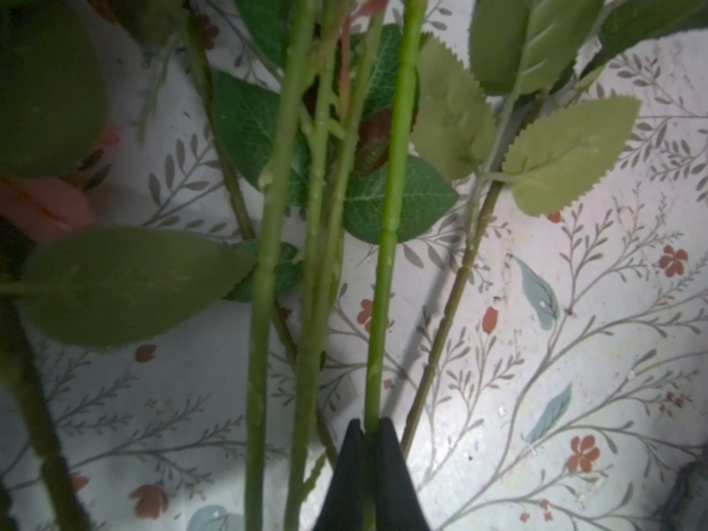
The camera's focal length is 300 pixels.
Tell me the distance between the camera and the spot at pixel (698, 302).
Approx. 12.8 cm.
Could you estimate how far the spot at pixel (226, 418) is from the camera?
Approx. 10.8 cm.
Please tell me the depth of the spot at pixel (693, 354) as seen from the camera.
Approx. 12.7 cm.
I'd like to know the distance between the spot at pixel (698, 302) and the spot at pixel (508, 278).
Approx. 9.5 cm.
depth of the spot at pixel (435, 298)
Approx. 11.6 cm.
